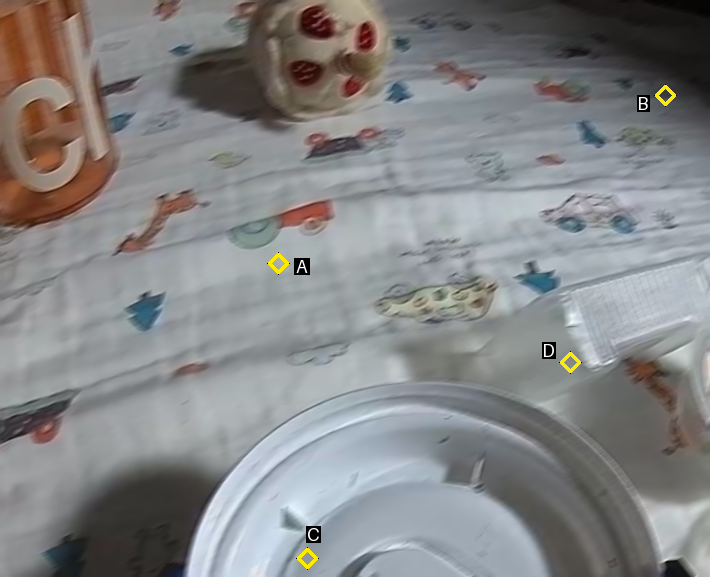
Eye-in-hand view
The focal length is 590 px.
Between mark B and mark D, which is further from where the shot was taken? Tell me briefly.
Comparing mark D with mark B, the object at greater depth is mark B.

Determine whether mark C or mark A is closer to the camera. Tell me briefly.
Of mark C and mark A, the camera is closer to mark C.

